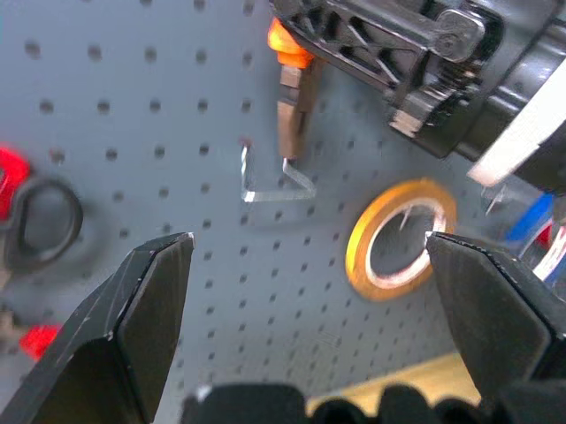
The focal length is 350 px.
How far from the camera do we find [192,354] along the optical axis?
0.906ft

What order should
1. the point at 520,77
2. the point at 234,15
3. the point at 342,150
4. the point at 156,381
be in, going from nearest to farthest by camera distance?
the point at 156,381, the point at 520,77, the point at 234,15, the point at 342,150

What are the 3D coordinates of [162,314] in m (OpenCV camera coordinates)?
(-0.027, 0.023, 0.079)

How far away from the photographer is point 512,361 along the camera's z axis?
0.069 meters

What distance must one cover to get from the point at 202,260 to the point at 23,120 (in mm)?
132

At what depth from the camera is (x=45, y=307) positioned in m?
0.217

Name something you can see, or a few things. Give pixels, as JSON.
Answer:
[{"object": "bent wire hook", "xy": [265, 195]}]

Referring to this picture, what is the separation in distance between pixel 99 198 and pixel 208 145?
0.234 ft

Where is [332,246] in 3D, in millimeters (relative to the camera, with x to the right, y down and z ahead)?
(40, 27, 283)

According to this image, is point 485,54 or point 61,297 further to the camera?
point 61,297

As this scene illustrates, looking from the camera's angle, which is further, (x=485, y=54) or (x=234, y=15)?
(x=234, y=15)

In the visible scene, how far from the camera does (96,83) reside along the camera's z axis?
17.9 cm

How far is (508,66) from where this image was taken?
0.104 metres

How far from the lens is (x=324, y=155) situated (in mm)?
246

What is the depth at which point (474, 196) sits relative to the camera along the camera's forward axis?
1.028 ft

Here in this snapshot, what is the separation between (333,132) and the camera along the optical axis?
9.44 inches

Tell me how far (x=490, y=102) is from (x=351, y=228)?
178 millimetres

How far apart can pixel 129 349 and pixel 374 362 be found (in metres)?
0.355
